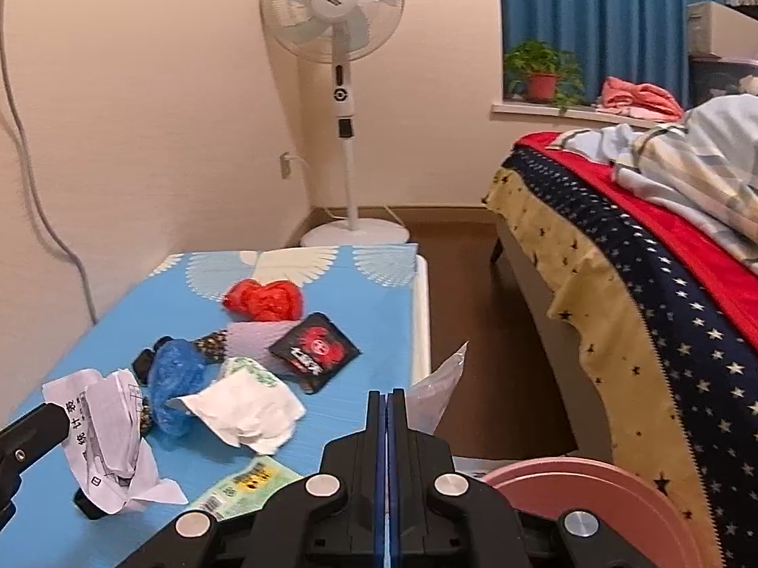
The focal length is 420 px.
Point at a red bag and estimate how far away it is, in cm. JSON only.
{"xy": [263, 298], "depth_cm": 45.8}
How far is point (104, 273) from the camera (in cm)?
52.8
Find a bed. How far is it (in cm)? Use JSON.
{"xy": [724, 347], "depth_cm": 24.9}
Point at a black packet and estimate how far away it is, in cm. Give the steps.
Position in the image: (317, 350)
Edges: (292, 327), (335, 375)
Size in pixels = sqrt((335 - 292)^2 + (375 - 327)^2) = 64 px
Actual size ≈ 6.9 cm
Depth = focal length * actual size / size in pixels = 420 * 6.9 / 64 = 45.3 cm
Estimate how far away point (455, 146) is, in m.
1.544
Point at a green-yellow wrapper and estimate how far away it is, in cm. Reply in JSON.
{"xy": [246, 485], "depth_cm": 29.6}
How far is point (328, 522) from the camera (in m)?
0.073
